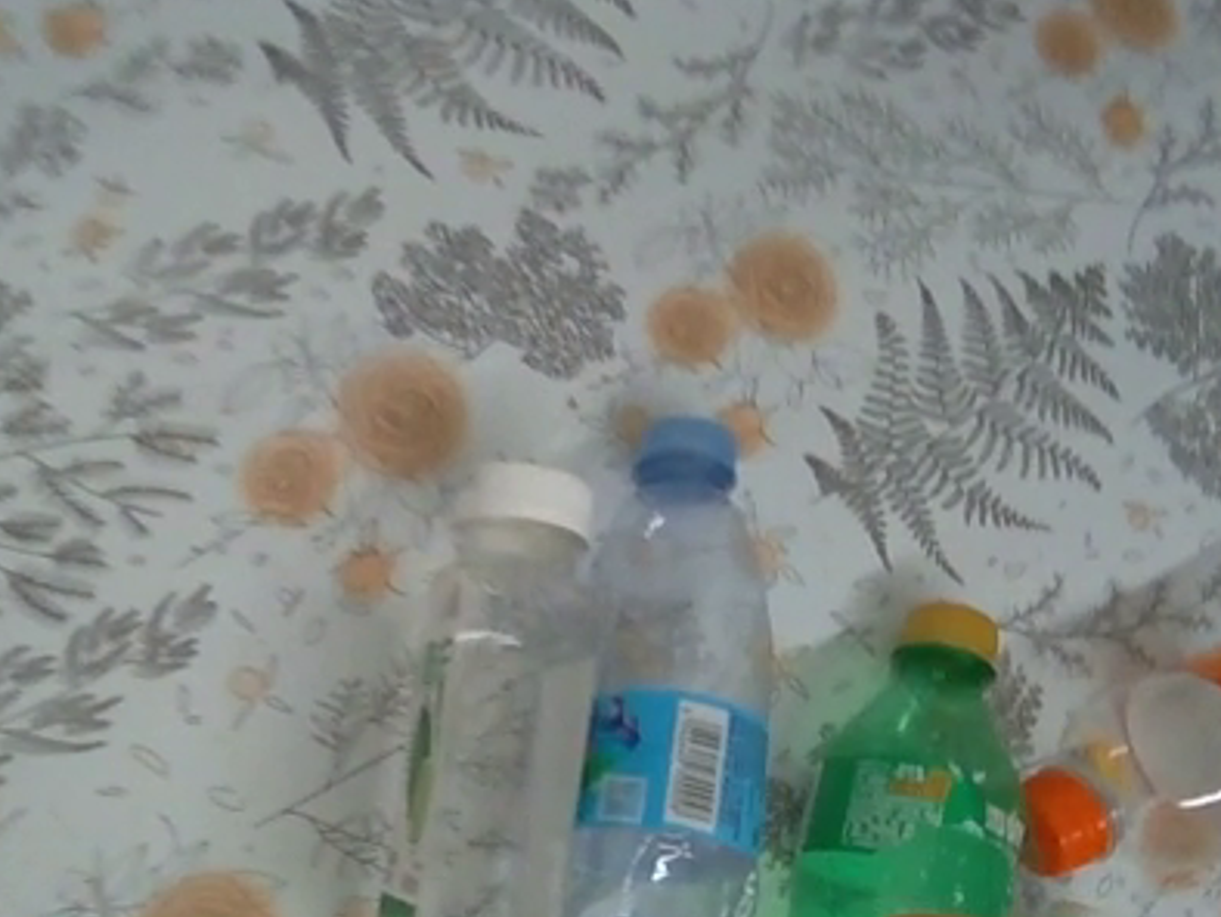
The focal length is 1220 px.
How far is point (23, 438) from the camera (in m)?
0.36
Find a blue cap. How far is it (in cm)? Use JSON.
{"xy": [686, 450], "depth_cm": 37.6}
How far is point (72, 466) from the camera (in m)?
0.36
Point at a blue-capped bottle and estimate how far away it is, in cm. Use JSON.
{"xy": [670, 800], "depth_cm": 30.9}
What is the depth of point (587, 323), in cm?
41.2
